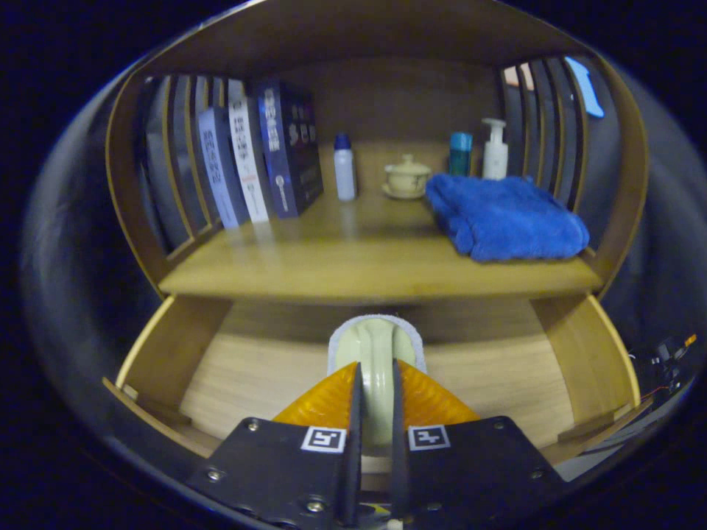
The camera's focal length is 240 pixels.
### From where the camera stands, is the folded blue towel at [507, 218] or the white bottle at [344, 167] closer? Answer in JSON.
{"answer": "folded blue towel"}

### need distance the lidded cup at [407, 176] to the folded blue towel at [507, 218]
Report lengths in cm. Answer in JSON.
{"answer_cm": 19.7}

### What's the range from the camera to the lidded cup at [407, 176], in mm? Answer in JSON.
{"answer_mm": 350}

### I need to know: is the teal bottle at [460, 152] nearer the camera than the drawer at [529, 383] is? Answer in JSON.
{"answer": false}

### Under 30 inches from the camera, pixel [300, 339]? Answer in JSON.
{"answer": true}

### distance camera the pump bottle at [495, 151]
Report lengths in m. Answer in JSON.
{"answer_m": 0.317}

